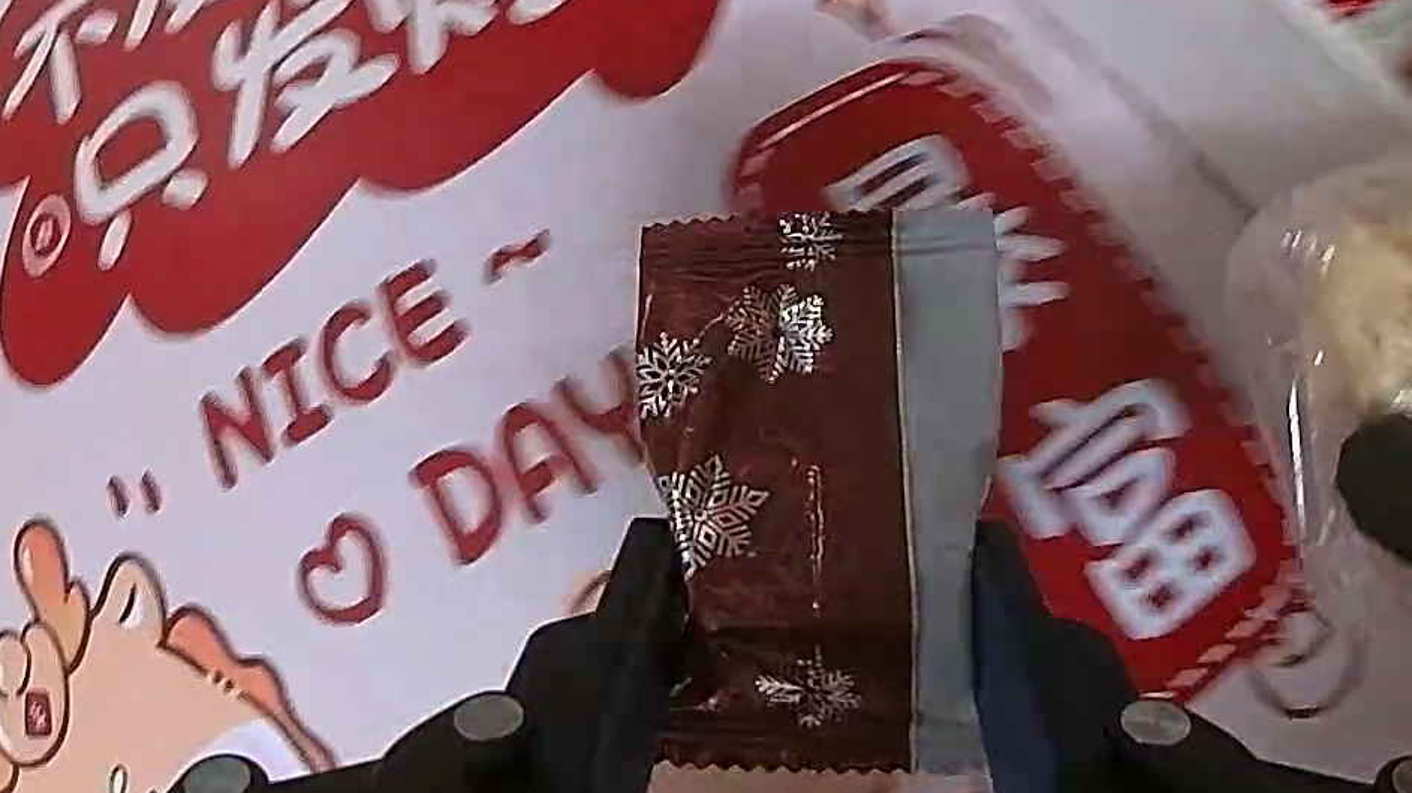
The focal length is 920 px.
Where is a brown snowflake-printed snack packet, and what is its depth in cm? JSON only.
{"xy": [815, 485], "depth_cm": 11.4}
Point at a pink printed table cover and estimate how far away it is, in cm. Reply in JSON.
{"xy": [246, 650], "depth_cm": 21.5}
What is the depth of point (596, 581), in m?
0.228
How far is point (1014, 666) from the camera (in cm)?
8.8
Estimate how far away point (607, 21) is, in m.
0.292
